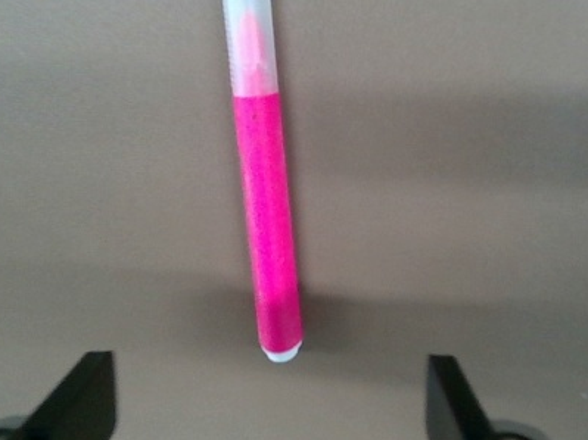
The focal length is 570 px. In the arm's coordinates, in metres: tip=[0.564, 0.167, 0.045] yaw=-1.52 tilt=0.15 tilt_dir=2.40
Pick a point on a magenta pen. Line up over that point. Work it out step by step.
Magenta pen: pixel (246, 0)
Where the gripper would land: (296, 302)
Error right in the picture ≈ -0.014 m
Error up in the picture ≈ 0.106 m
Picture right, in the arm's axes = (cos(yaw), sin(yaw)) = (cos(-1.52), sin(-1.52)) = (0.051, -0.999)
Picture up, in the arm's axes = (-sin(yaw), cos(yaw)) = (0.999, 0.051)
Move = error right · picture right + error up · picture up = -0.014 · (0.051, -0.999) + 0.106 · (0.999, 0.051) = (0.105, 0.019) m
New position = tip + move = (0.564, 0.167) + (0.105, 0.019) = (0.669, 0.186) m
Distance to move = √(0.105² + 0.019²) = 0.107 m
Lined up before moving (within 0.02 m)? 0.107 ≥ 0.02, so no
